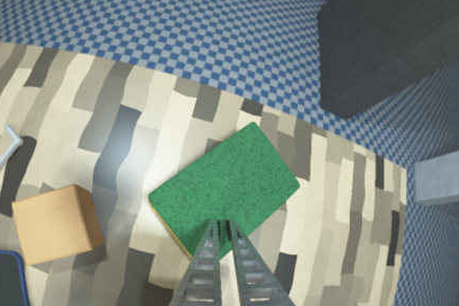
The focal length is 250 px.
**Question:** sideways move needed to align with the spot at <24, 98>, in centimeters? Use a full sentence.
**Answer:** Laterally, the spot at <24, 98> lies away from the gripper tips by 18.9 cm to the left.

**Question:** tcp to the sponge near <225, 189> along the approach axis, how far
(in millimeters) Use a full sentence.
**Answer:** The approach-axis offset between the TCP and the sponge near <225, 189> is 16 mm.

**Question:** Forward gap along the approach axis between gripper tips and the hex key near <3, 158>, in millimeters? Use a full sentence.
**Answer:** Only counting the approach direction, the hex key near <3, 158> is forward of the fingertip plane by 5 mm.

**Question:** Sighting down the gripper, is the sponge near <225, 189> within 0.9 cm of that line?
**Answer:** no

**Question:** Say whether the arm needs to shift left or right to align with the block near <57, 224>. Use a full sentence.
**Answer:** Aligning the TCP with the block near <57, 224> requires a shift to the left.

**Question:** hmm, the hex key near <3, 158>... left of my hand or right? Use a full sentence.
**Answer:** With respect to the fingers, the hex key near <3, 158> is located on the left.

